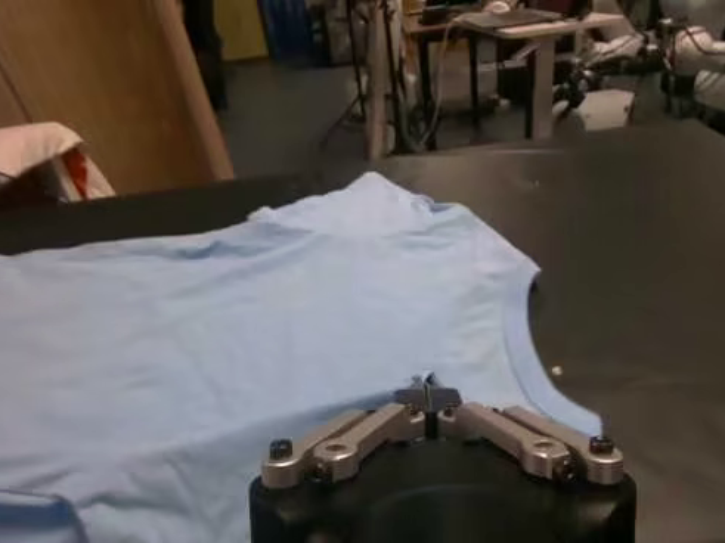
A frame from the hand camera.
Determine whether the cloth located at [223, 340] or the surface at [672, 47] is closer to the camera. cloth located at [223, 340]
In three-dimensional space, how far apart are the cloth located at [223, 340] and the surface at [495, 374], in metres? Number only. 0.197
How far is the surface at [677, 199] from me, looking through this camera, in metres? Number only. 0.432
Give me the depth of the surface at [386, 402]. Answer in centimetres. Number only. 29.1
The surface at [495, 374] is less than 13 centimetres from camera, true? No
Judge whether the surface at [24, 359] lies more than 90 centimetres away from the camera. No
